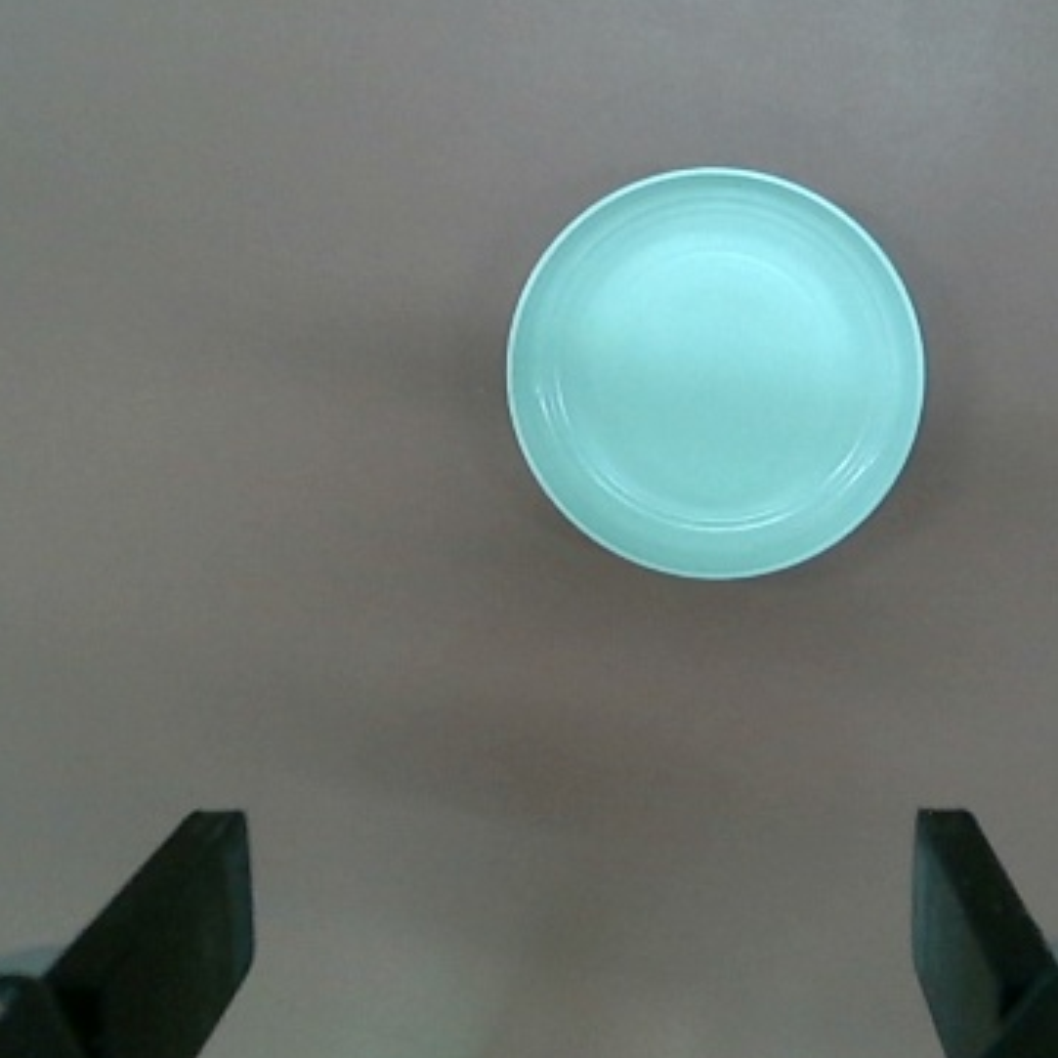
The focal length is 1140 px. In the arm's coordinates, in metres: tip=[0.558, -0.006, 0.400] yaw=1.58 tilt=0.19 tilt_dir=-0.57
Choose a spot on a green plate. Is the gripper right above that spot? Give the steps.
Green plate: pixel (716, 335)
Where the gripper would land: (719, 335)
Gap right in the image ≈ -0.001 m
Gap up in the image ≈ 0.001 m
Image right, in the arm's axes = (cos(yaw), sin(yaw)) = (cos(1.58), sin(1.58)) = (-0.009, 1.000)
Image up, in the arm's axes = (-sin(yaw), cos(yaw)) = (-1.000, -0.009)
Move = gap right × image right + gap up × image up = -0.001 × (-0.009, 1.000) + 0.001 × (-1.000, -0.009) = (-0.001, -0.001) m
Target = tip + move = (0.558, -0.006) + (-0.001, -0.001) = (0.557, -0.007) m
Length of the move = √((-0.001)² + (-0.001)²) = 0.001 m
Lined up (within 0.02 m)? 0.001 < 0.02, so yes
